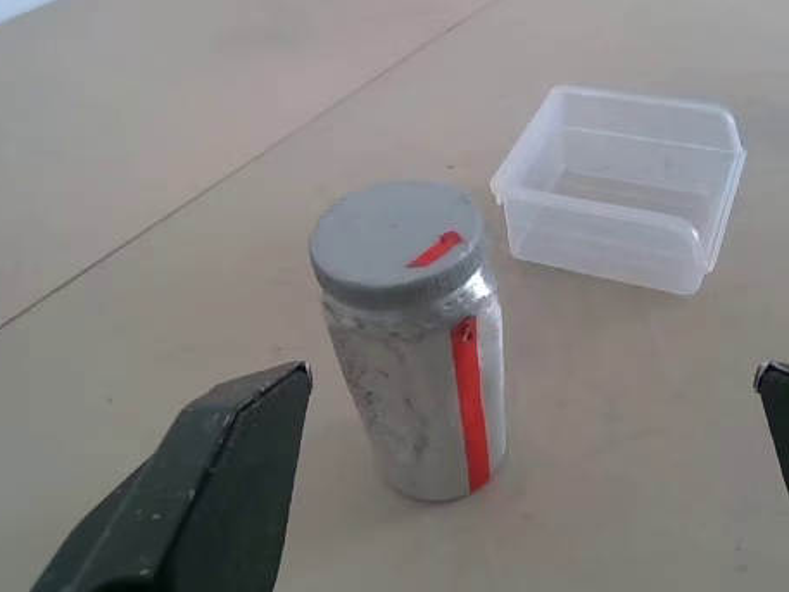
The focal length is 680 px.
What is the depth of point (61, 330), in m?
0.32
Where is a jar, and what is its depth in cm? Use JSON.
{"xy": [411, 308], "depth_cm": 18.0}
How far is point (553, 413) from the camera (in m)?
0.27
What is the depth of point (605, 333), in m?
0.29
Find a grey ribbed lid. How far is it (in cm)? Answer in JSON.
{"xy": [370, 240], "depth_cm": 18.4}
